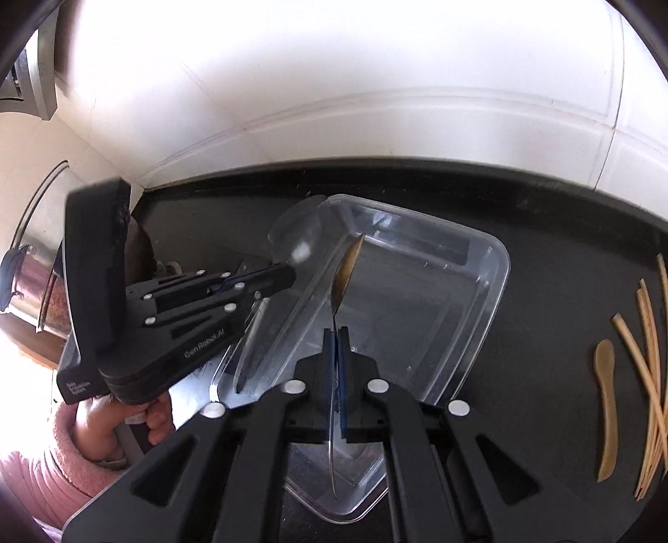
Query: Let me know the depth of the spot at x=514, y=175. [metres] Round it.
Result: ~0.18 m
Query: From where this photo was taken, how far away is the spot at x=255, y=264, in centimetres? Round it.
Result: ~34 cm
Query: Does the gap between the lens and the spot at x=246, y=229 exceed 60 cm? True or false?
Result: false
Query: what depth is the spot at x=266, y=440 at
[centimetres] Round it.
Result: ~6 cm
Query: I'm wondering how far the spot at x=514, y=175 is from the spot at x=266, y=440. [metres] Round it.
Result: ~0.26 m
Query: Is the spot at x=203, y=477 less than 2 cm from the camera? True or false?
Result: false
